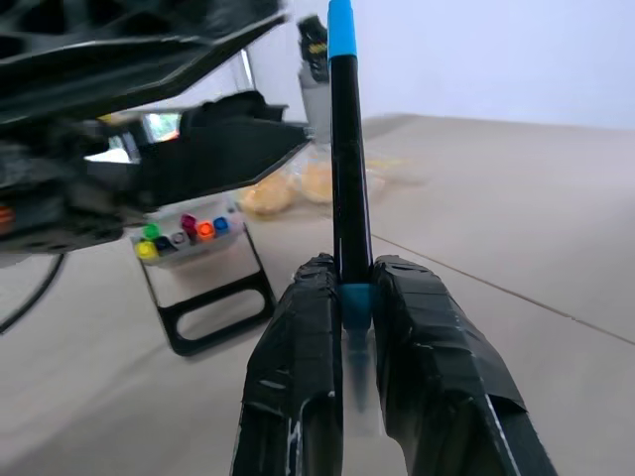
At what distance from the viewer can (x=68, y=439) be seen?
0.225 m

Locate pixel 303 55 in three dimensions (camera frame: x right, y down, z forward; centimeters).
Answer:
(-1.5, -30.2, 63.3)

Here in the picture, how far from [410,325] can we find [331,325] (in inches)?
0.51

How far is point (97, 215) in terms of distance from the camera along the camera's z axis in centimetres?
11.3

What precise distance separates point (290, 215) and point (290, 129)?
322 millimetres

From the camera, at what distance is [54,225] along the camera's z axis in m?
0.098

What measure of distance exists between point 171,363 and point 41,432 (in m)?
0.081

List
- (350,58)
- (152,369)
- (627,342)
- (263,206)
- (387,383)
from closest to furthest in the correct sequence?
(387,383) → (350,58) → (627,342) → (152,369) → (263,206)

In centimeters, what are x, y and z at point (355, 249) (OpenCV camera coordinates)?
(1.0, 0.2, 9.5)

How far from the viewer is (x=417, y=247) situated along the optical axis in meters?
0.324

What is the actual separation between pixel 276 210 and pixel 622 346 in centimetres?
32.0

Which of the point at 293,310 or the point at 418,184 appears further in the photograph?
the point at 418,184

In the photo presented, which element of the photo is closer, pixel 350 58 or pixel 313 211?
pixel 350 58

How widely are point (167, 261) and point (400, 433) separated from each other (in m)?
0.218

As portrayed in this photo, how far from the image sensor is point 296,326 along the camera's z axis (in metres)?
0.066

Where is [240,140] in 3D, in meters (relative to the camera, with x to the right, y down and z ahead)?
(-0.021, -0.029, 0.112)

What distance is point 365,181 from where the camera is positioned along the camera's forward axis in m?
0.103

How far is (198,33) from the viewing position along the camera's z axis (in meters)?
0.076

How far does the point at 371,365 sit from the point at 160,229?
0.669 feet

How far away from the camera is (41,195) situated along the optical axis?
9.3 cm

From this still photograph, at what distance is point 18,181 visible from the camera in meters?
0.084

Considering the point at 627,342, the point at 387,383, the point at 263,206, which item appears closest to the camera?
the point at 387,383

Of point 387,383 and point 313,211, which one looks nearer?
point 387,383
